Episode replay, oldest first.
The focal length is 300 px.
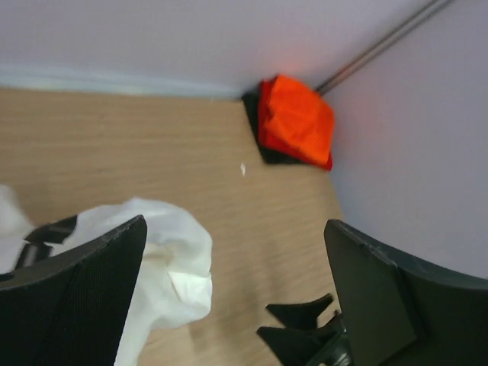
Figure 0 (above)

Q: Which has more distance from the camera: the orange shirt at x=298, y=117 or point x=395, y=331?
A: Looks like the orange shirt at x=298, y=117.
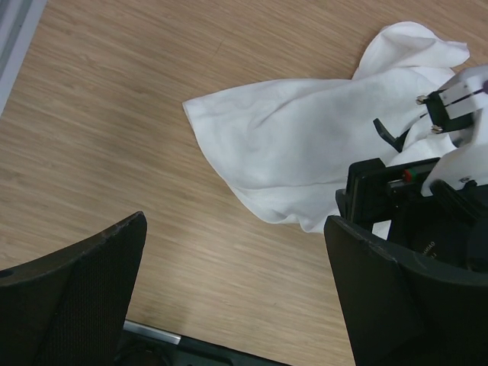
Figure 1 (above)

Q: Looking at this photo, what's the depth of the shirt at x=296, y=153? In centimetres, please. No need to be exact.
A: I'd estimate 36 cm.
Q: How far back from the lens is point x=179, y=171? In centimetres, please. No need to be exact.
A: About 34 cm from the camera.
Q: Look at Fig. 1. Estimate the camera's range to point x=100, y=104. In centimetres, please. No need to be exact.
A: I'd say 32 cm.
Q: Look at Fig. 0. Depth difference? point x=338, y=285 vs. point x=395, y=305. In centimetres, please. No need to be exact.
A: Close to 5 cm.
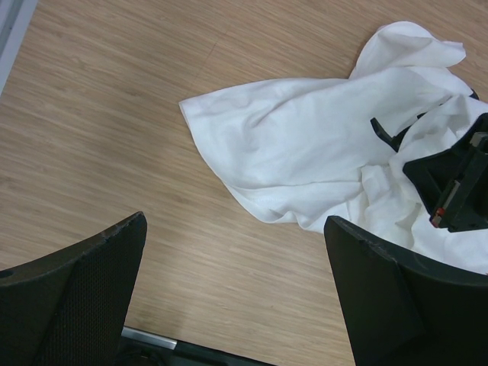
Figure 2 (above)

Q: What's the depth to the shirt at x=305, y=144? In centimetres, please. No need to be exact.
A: 36 cm.
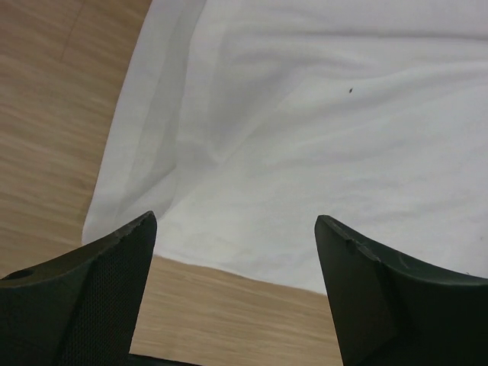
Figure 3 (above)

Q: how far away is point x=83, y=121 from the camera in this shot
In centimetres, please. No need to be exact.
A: Estimated at 21 cm.
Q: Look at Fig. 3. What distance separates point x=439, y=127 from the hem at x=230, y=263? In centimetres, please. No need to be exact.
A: The distance is about 23 cm.
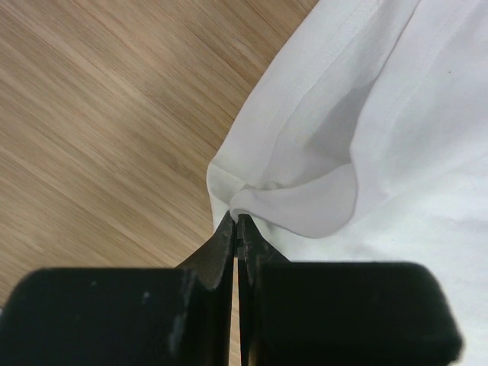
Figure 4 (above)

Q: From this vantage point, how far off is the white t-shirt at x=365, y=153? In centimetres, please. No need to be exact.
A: It's 15 cm away.
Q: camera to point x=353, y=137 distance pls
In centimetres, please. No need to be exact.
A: 15 cm, roughly.
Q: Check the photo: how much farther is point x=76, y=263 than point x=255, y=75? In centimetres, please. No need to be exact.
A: Close to 4 cm.
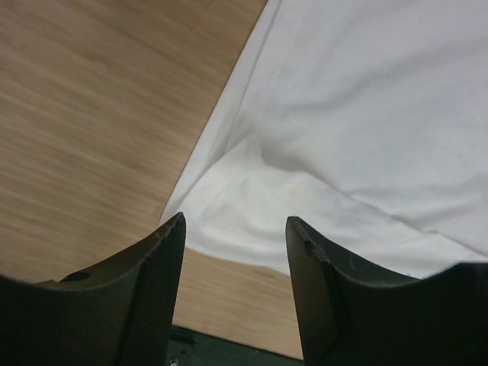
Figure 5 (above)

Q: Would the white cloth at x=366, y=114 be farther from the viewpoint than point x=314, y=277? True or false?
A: true
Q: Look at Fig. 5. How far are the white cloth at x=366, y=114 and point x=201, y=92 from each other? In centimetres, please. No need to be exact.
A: The distance is about 15 cm.
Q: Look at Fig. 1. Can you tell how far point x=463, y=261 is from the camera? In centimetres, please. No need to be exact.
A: About 17 cm.
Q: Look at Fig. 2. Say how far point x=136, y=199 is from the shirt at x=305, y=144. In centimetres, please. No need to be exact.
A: Just about 20 cm.
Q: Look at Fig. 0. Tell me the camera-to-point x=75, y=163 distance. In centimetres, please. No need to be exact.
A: Point x=75, y=163 sits about 53 cm away.
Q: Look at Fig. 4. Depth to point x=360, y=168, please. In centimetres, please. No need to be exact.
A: Point x=360, y=168 sits about 16 cm away.
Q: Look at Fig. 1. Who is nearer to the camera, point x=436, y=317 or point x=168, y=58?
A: That's point x=436, y=317.
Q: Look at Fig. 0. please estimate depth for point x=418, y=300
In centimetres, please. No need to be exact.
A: Depth: 7 cm.
